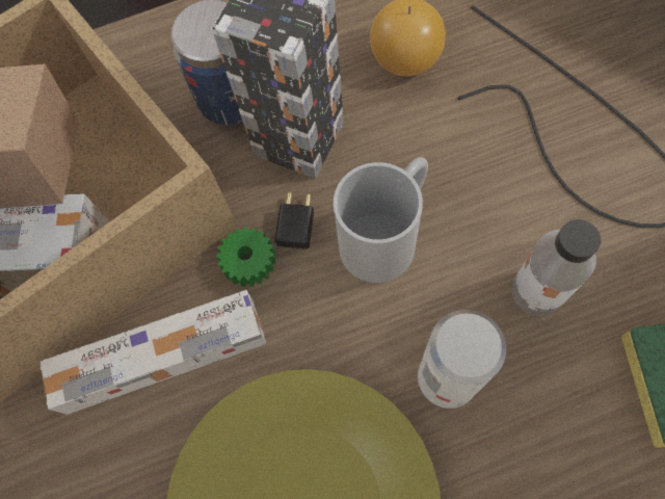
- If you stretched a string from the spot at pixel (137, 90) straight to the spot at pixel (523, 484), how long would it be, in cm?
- It's about 46.8 centimeters.
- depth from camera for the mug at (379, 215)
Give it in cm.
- Depth: 62.9 centimeters.
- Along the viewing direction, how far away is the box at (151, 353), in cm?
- Its depth is about 55.7 centimeters.
